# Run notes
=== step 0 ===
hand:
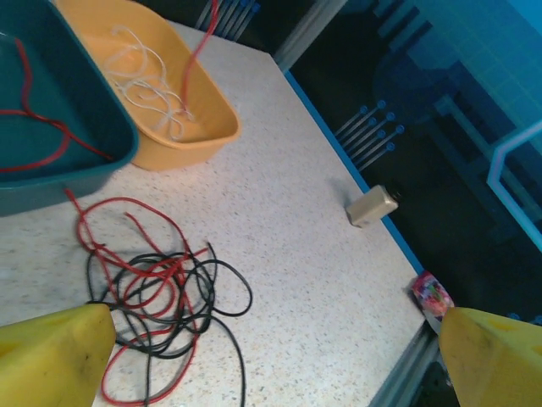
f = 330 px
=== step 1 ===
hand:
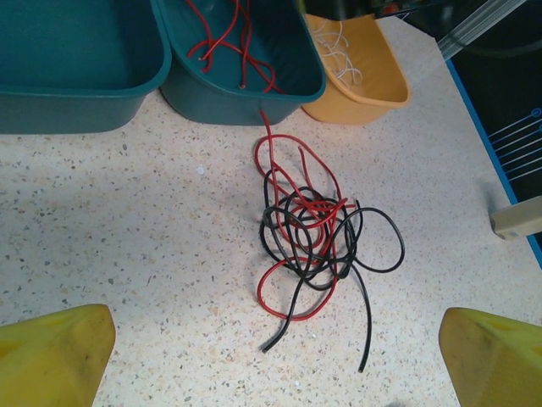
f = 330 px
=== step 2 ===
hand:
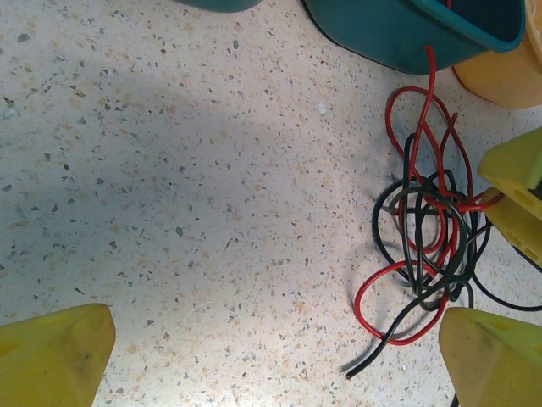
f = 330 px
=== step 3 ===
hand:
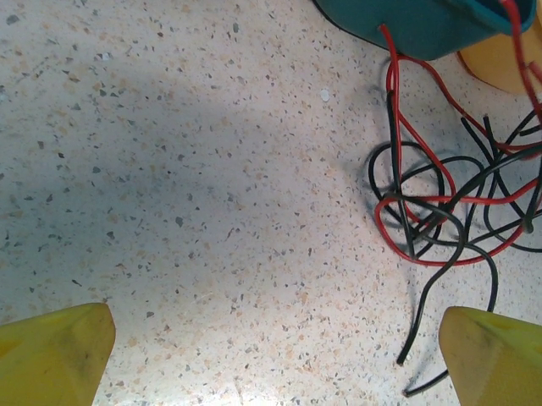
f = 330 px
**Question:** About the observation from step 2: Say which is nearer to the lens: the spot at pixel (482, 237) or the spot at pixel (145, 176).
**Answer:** the spot at pixel (145, 176)

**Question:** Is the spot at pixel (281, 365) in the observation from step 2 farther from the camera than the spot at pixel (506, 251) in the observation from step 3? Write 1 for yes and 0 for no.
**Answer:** 0

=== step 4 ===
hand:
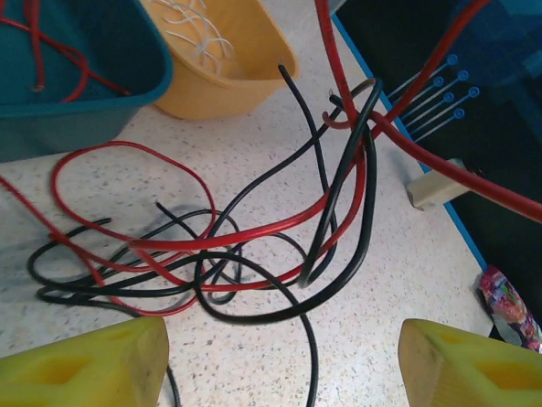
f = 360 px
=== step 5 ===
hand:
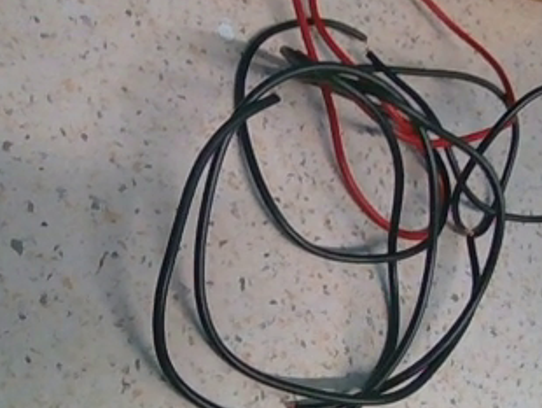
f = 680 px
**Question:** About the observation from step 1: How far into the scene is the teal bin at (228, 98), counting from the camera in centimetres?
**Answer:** 26.3 cm

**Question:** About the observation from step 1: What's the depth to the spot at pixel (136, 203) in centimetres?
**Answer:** 24.7 cm

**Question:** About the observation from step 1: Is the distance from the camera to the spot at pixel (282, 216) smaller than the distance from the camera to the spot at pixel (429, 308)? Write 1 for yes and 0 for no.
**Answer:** 1

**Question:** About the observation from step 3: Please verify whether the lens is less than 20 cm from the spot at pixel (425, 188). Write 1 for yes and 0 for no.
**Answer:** 0

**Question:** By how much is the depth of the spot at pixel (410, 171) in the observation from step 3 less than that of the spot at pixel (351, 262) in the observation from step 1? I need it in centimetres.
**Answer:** 10.2 cm

